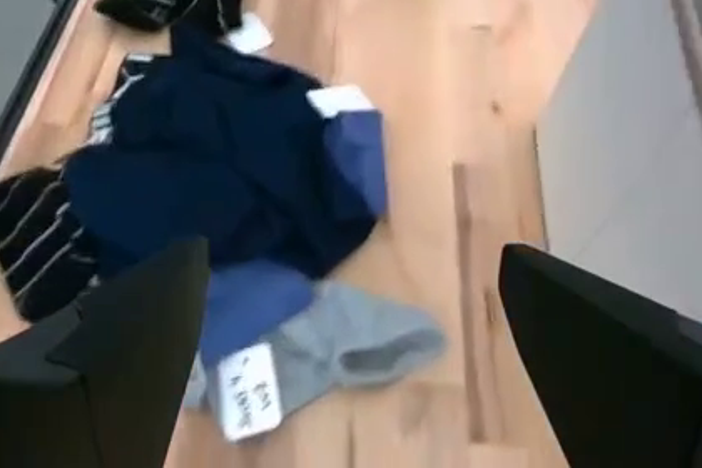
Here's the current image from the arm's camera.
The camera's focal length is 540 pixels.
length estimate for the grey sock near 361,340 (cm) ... 9.6
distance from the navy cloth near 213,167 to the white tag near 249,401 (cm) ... 15.5
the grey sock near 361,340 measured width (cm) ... 6.5
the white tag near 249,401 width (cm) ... 3.5
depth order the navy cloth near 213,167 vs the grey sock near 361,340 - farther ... navy cloth
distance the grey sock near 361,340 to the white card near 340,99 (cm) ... 20.3
